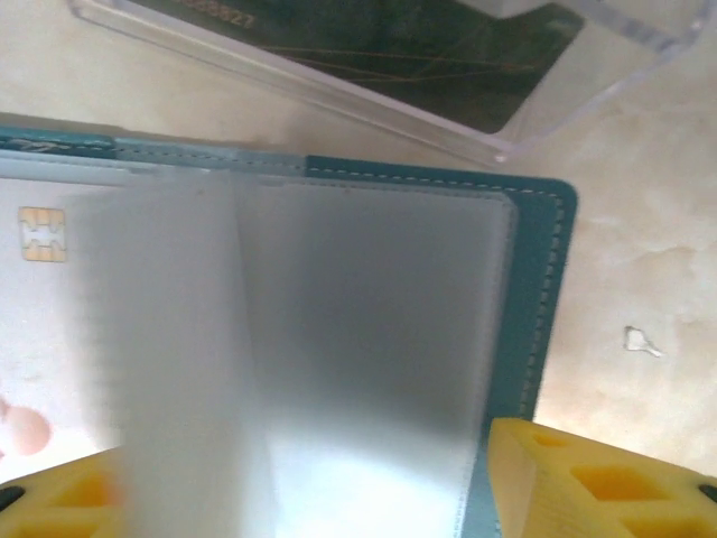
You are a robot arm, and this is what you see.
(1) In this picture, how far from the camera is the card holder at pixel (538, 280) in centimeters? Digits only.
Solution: 10.5
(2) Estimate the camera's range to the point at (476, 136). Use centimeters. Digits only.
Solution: 10.9
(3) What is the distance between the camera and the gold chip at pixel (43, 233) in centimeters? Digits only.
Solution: 9.2
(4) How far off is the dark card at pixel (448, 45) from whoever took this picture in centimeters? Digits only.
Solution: 10.0
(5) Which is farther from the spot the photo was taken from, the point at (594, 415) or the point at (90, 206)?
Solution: point at (594, 415)
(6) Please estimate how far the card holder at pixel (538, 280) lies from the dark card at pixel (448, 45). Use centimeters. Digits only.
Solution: 5.8
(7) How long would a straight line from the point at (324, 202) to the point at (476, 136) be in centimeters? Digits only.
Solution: 4.2
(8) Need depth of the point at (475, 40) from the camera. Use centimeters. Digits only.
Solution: 10.0
